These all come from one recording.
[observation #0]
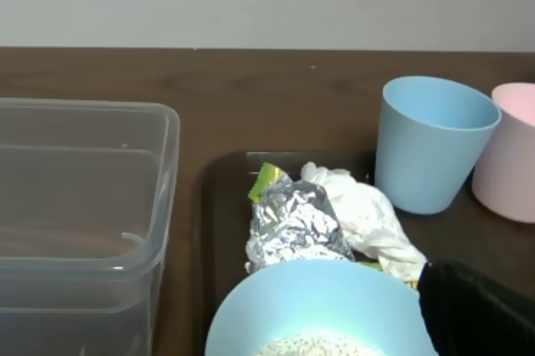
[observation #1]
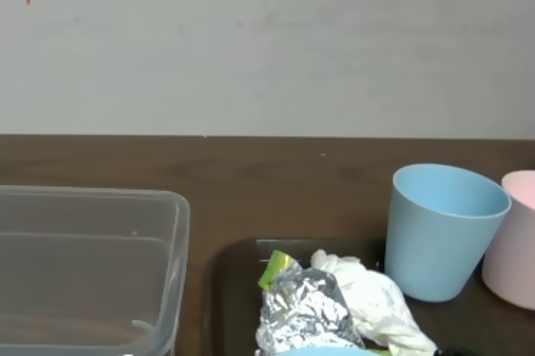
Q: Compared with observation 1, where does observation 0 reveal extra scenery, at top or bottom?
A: Bottom
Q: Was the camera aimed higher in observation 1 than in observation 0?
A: Yes
